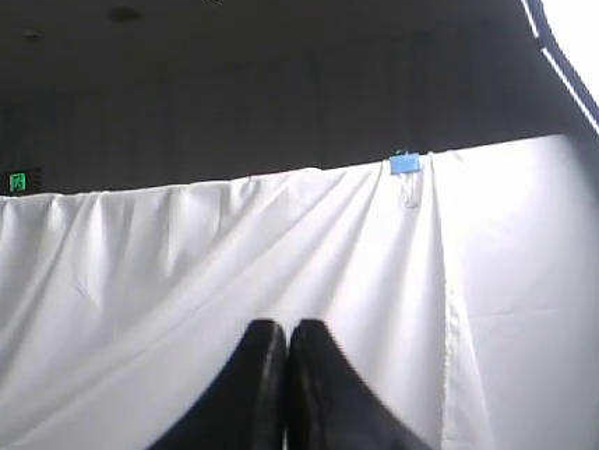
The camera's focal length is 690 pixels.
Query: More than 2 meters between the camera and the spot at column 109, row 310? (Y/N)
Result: N
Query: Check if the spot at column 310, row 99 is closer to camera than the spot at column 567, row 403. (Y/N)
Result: N
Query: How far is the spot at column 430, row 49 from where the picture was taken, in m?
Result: 4.20 meters
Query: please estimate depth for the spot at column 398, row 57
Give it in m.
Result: 4.25 meters
